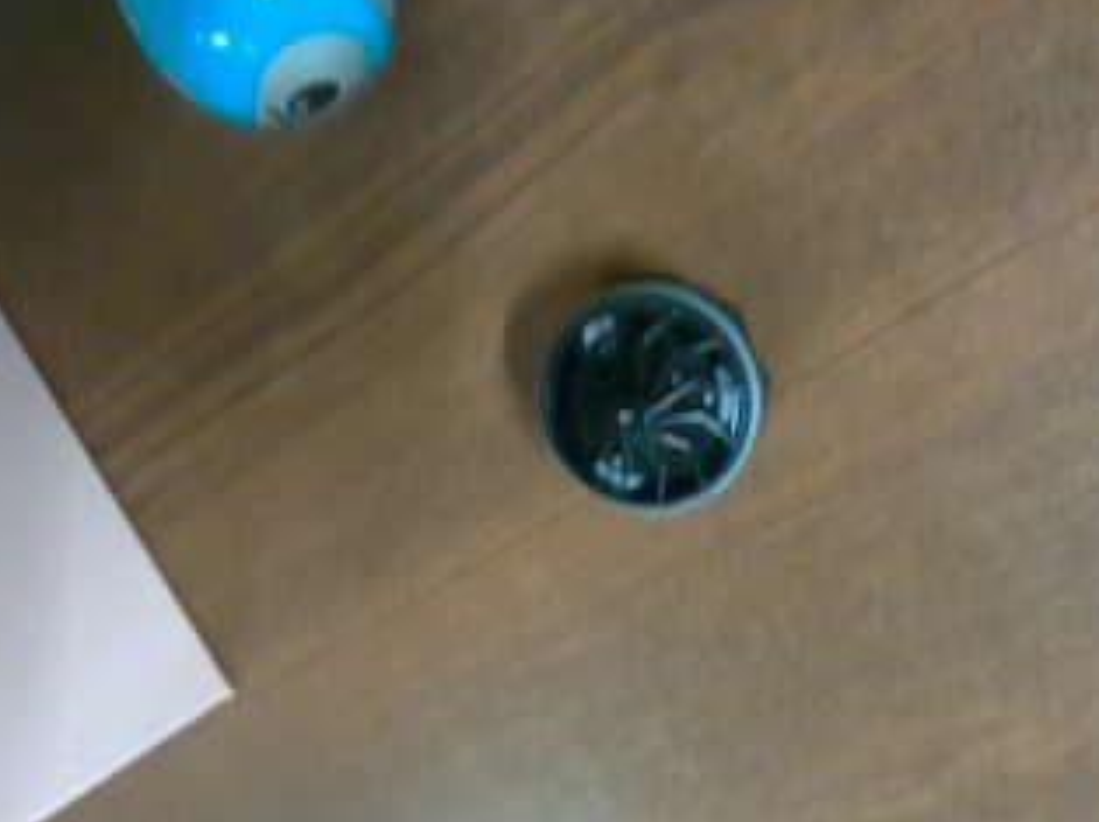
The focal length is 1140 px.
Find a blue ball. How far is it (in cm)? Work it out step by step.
Position in the image: (257, 8)
Edges: (134, 29), (390, 29)
Span in the image = 390 - 134 = 256 px
Physical span: about 5.4 cm
Depth = focal length * physical span / span in the image = 1140 * 5.4 / 256 = 24.0 cm
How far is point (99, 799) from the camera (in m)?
0.389
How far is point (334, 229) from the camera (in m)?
0.297
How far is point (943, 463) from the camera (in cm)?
26.4
